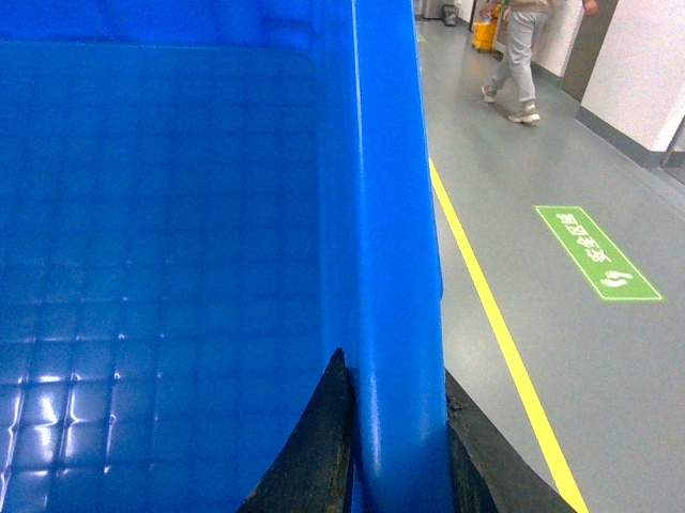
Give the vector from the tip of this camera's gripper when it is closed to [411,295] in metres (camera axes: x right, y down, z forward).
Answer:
(0.002, -0.017, -0.022)

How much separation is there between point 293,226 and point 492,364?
4.746ft

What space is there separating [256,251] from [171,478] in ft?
0.406

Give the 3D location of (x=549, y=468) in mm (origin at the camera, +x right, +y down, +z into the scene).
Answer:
(586, 601, 1256)

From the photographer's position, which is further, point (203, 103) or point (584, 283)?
point (584, 283)

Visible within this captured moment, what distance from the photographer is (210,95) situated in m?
0.265

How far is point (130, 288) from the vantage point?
0.235m

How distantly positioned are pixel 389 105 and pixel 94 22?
0.874ft

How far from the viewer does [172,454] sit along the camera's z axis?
214 mm

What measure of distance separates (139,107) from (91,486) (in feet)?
0.695

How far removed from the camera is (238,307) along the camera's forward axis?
23.7cm

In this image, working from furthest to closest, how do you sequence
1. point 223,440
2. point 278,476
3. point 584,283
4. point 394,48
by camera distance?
point 584,283
point 223,440
point 394,48
point 278,476

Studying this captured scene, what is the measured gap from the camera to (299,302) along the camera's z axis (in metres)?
0.239

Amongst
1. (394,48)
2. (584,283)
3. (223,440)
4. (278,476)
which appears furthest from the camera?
(584,283)

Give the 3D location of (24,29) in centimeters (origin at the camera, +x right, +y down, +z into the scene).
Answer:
(-19.3, -14.0, 25.4)

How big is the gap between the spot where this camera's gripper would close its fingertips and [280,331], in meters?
0.142

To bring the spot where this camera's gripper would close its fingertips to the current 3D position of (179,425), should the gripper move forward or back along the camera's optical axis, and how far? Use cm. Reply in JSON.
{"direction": "forward", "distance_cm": 11.6}

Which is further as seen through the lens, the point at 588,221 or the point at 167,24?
the point at 588,221

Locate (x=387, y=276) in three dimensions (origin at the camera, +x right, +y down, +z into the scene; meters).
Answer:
(0.007, 0.002, 0.080)

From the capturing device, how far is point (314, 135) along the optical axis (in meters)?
0.267

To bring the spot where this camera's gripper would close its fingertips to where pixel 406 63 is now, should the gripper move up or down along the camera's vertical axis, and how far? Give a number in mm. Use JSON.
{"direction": "up", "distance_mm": 67}

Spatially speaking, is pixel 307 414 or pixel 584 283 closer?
pixel 307 414

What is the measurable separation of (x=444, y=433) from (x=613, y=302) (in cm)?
203.5

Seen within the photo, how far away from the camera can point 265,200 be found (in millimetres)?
254

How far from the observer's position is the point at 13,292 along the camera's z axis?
23.0 cm

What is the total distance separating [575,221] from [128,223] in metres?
2.404

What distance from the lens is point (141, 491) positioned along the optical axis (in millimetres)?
209
